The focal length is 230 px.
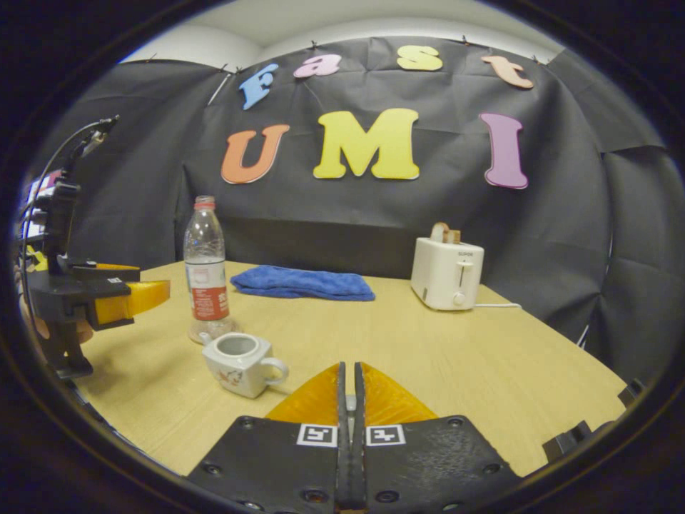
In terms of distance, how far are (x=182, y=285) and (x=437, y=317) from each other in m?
0.665

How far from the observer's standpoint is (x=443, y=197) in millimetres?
660

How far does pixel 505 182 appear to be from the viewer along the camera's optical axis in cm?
55.1

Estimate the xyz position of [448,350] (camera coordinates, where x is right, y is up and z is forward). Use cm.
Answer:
(16.5, -16.7, 30.5)

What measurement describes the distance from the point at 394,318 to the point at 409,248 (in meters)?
0.356

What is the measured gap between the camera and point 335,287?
580 millimetres

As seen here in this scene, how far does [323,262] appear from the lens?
0.824m

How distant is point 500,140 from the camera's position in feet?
1.707

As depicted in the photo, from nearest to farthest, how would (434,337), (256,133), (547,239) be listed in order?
(434,337)
(547,239)
(256,133)

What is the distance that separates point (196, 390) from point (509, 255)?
2.809 feet

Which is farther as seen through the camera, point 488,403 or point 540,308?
point 540,308

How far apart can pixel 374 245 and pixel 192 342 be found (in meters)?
0.628

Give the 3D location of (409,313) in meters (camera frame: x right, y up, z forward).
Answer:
(0.146, -0.141, 0.474)

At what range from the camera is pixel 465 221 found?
65.2cm

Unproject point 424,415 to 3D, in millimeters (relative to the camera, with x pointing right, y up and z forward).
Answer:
(34, -77, 71)

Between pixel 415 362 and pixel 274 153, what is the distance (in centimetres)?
95.6

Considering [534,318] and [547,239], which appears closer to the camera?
[534,318]

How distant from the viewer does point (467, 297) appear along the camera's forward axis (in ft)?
1.522

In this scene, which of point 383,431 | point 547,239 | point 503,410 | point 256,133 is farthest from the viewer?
point 256,133

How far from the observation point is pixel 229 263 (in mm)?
878

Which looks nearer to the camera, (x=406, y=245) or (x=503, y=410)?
(x=503, y=410)

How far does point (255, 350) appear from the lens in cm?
18.8

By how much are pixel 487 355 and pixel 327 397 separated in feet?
1.026
